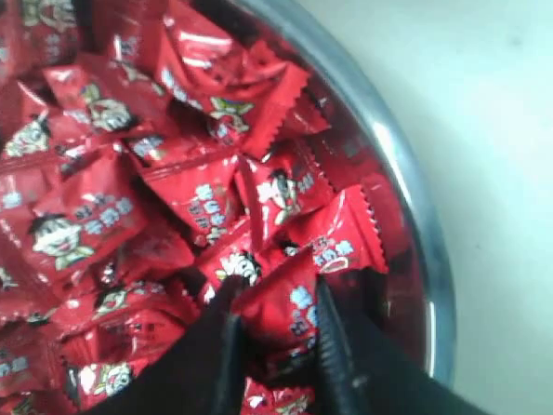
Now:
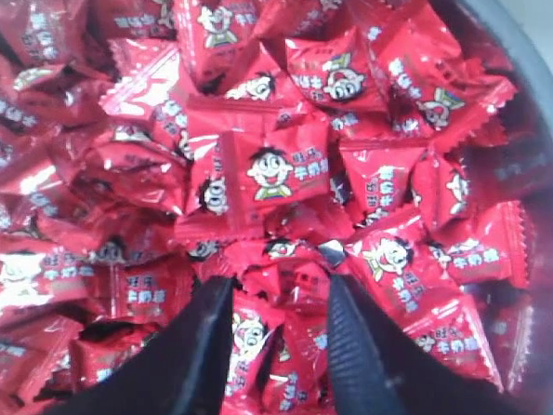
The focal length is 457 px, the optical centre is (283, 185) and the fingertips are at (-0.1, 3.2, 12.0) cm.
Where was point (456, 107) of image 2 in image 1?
[245, 110]
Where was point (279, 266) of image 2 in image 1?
[99, 327]
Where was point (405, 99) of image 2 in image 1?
[196, 108]
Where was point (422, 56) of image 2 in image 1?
[187, 61]
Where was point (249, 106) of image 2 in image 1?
[17, 164]
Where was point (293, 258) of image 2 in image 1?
[120, 310]
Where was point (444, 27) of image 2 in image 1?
[203, 19]
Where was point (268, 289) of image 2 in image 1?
[91, 354]
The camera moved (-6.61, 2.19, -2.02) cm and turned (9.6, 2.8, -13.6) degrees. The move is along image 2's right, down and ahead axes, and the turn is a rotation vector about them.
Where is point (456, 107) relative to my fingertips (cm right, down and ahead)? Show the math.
In image 1: (245, 110)
Lens distortion: small
Without the rotation = (245, 110) rotated by (-9.6, -2.8, 13.6) degrees = (233, 177)
Parallax in x = 233 - 456 = -223 px
Pixels from centre = 233 - 283 = -50 px
Depth = (focal length × move right - pixels from centre × move ahead) / parallax = (457 × (-6.61) - (-50) × (-2.02)) / (-223) = (-3020.77 - 101) / (-223) = -3121.77 / (-223) = 14.0 cm
Right of the camera = (x - centre x) × depth / focal length = (456 - 283) × 14.0 / 457 = 5.3 cm
Down from the camera = (y - centre y) × depth / focal length = (107 - 185) × 14.0 / 457 = -2.4 cm
Offset = (right, down, depth) - fingertips = (5.3, -2.4, 14.0) - (-0.1, 3.2, 12.0) = (5.4, -5.6, 2.0) cm
Is that point where the fingertips would close? no
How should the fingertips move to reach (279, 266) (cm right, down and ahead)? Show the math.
In image 1: (99, 327)
Lens distortion: small
Without the rotation = (99, 327) rotated by (-9.6, -2.8, 13.6) degrees = (20, 364)
Parallax in x = 20 - 279 = -259 px
Pixels from centre = 20 - 283 = -263 px
Depth = (focal length × move right - pixels from centre × move ahead) / parallax = (457 × (-6.61) - (-263) × (-2.02)) / (-259) = (-3020.77 - 531.26) / (-259) = -3552.03 / (-259) = 13.7 cm
Right of the camera = (x - centre x) × depth / focal length = (279 - 283) × 13.7 / 457 = -0.1 cm
Down from the camera = (y - centre y) × depth / focal length = (266 - 185) × 13.7 / 457 = 2.4 cm
Offset = (right, down, depth) - fingertips = (-0.1, 2.4, 13.7) - (-0.1, 3.2, 12.0) = (0.0, -0.8, 1.7) cm
Is that point where the fingertips would close? no
